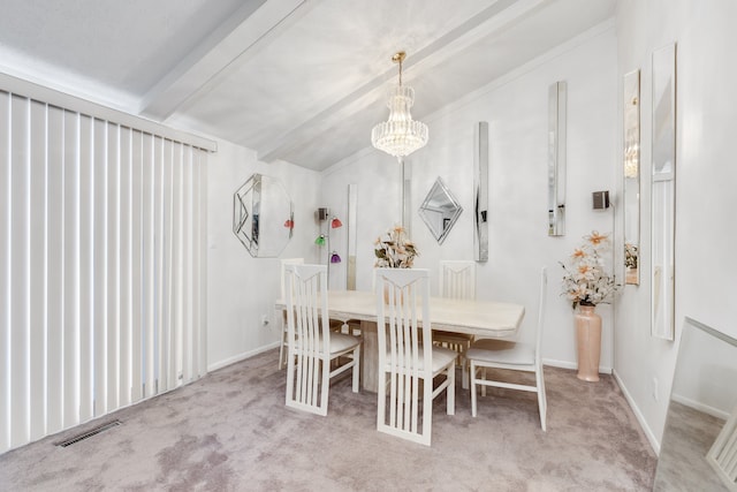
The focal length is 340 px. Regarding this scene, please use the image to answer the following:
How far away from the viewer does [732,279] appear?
1.29 m

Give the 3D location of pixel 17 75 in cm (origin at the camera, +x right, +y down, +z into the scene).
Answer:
(-208, -101, 201)

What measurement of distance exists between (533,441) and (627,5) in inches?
134

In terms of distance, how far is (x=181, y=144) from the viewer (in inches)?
117

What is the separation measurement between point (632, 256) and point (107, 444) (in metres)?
3.73

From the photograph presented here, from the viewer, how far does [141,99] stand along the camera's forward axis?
2578 millimetres

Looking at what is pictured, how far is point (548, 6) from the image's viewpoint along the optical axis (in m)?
2.76

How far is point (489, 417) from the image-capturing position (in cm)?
237

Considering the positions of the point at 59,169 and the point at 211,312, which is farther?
the point at 211,312

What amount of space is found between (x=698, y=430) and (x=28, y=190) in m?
3.59

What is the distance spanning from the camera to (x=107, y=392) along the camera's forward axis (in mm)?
2451

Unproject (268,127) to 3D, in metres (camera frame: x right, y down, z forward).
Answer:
(-1.01, -1.20, 3.43)

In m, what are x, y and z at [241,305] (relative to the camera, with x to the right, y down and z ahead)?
(-1.36, 0.64, 3.63)

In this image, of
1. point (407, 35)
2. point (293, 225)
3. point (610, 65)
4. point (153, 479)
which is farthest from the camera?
point (293, 225)

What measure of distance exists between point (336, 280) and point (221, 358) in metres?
1.92

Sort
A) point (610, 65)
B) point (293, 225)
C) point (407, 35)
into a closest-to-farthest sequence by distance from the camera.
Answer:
point (407, 35) → point (610, 65) → point (293, 225)

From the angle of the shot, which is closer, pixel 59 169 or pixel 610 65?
pixel 59 169

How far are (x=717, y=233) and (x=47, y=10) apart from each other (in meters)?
3.34

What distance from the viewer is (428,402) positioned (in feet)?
6.89

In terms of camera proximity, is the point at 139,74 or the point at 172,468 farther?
the point at 139,74

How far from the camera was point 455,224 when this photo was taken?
3.99 metres

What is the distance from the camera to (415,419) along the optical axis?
2.10 metres

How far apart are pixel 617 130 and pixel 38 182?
4.53m
